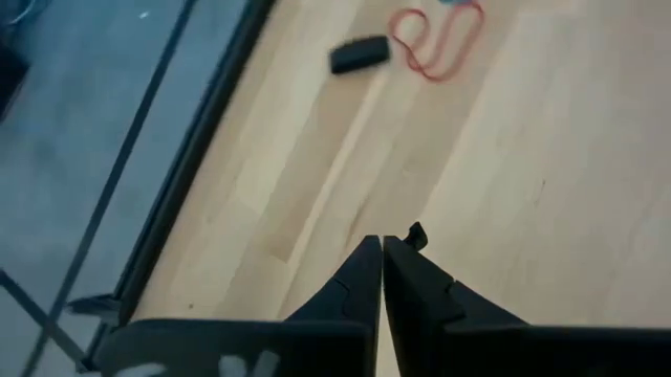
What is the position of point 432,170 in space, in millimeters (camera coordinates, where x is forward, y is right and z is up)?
(288, 80, 19)

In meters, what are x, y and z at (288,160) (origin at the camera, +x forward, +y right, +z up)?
(0.337, -0.049, 0.031)

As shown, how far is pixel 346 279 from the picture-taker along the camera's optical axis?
74 millimetres

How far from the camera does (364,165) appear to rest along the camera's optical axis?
309 millimetres

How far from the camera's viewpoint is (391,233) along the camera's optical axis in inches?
11.52

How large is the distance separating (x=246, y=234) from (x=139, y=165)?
1585 millimetres

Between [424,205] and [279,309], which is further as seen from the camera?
[279,309]

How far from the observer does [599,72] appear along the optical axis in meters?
0.256

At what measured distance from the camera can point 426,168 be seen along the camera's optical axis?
0.953 feet

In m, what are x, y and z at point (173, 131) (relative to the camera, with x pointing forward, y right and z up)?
(1.592, -0.778, 0.286)

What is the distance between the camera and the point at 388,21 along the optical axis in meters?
0.321

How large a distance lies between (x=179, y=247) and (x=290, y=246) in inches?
5.30

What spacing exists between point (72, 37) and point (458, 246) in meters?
2.593

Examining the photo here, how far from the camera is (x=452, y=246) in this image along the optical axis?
0.899 feet

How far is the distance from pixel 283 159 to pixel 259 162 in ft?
0.091

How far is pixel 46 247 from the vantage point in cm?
182.2

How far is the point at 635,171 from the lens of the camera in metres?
0.240

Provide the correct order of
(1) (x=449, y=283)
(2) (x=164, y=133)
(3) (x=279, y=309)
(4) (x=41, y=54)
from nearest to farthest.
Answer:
1. (1) (x=449, y=283)
2. (3) (x=279, y=309)
3. (2) (x=164, y=133)
4. (4) (x=41, y=54)

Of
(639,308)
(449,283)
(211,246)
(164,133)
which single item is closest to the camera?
(449,283)

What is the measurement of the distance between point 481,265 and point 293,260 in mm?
165

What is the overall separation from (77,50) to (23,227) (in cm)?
107.1

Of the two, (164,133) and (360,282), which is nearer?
(360,282)
